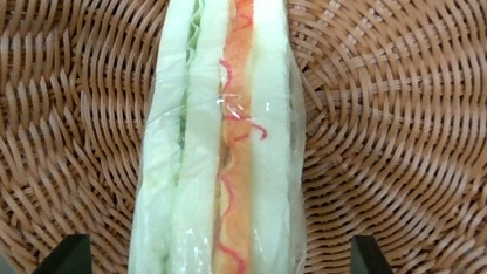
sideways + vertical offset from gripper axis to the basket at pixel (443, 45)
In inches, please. Right by 3.9 in, up by 2.7 in
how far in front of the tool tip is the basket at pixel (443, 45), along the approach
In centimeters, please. 5.9 cm
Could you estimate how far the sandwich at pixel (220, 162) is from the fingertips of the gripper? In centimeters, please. 3.9 cm
